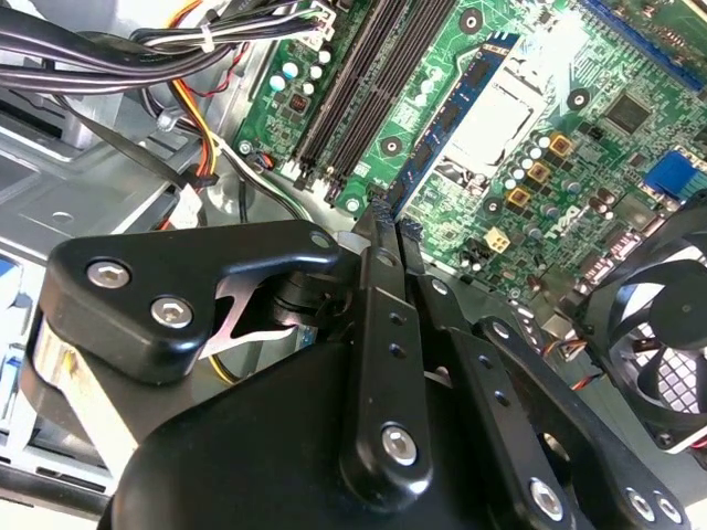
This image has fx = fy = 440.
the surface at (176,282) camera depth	79 mm
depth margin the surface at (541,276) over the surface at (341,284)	186 mm
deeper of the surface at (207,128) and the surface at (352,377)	the surface at (207,128)
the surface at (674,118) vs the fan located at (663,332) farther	the surface at (674,118)
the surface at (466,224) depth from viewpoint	281 mm
